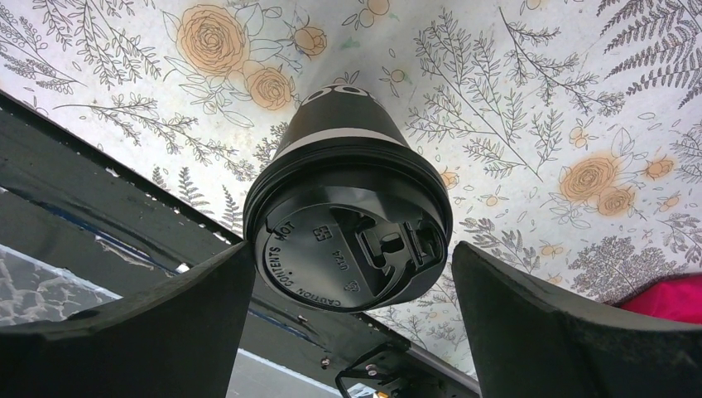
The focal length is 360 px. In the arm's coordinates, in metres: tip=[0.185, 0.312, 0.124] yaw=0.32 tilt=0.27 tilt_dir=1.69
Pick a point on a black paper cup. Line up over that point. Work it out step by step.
Black paper cup: at (347, 207)
Where the gripper would land: (352, 247)
Gap right in the image ≈ -0.002 m
Gap up in the image ≈ 0.026 m
Image right, in the arm's axes = (cos(yaw), sin(yaw)) = (cos(0.32), sin(0.32)) = (0.949, 0.315)
Image up, in the arm's axes = (-sin(yaw), cos(yaw)) = (-0.315, 0.949)
Move = gap right × image right + gap up × image up = -0.002 × (0.949, 0.315) + 0.026 × (-0.315, 0.949) = (-0.010, 0.024) m
Target = tip + move = (0.185, 0.312) + (-0.010, 0.024) = (0.175, 0.336) m
Distance to move = √((-0.010)² + 0.024²) = 0.026 m
Lined up before the move (within 0.02 m)? 0.026 ≥ 0.02, so no
